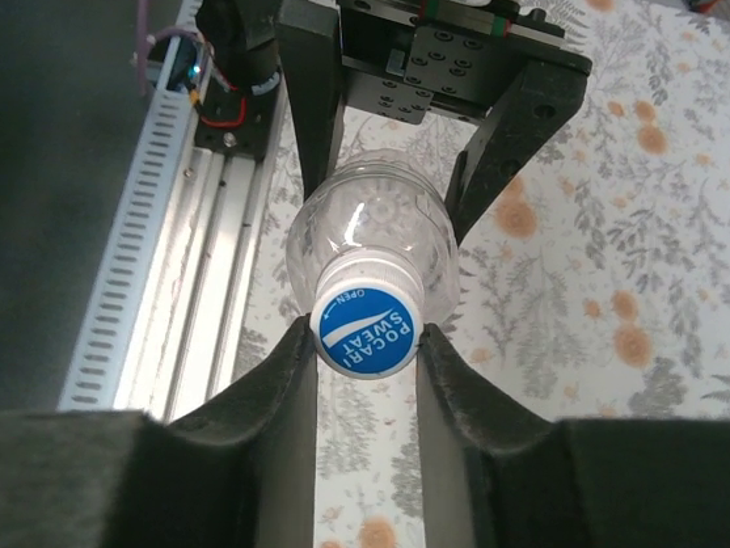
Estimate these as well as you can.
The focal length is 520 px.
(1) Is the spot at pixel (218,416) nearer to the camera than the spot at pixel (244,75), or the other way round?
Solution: spot at pixel (218,416)
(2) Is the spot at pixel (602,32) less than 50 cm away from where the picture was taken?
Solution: No.
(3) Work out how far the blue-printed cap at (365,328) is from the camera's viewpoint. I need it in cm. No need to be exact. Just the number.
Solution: 13
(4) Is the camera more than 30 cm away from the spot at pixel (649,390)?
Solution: Yes.
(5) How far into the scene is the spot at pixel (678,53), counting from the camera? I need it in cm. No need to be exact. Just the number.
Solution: 66
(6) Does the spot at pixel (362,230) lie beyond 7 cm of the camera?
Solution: Yes.
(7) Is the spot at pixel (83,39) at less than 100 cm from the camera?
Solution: Yes.
